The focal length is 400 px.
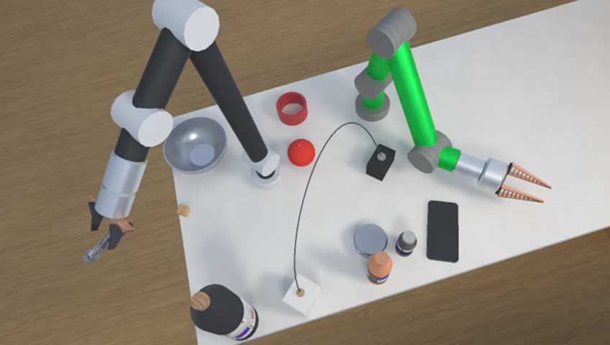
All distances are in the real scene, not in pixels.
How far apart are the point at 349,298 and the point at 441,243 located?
0.887 feet

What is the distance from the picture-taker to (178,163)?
116.8 cm

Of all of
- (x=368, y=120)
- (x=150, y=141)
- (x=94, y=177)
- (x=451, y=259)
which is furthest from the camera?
(x=94, y=177)

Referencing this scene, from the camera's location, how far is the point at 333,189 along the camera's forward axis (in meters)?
1.112

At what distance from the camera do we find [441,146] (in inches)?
39.33

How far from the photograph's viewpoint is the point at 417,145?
1.012m

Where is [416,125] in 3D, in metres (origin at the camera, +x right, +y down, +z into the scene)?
(0.274, -0.115, 0.980)

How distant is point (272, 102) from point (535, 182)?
2.498ft

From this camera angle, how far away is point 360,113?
1187 mm

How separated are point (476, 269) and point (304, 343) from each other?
2.641 feet

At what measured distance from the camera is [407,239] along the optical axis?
0.931 metres

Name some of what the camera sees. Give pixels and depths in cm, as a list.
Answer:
- cube (183,210): 109.8 cm
- bottle (406,244): 94.1 cm

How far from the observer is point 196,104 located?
2.296 metres

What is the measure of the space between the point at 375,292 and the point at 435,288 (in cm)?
86.4

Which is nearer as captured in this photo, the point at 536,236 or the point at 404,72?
the point at 404,72

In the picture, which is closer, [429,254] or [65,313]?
[429,254]

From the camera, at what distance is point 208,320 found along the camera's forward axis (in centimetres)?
73.1

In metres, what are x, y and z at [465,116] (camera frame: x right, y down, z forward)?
(0.472, -0.164, 1.177)
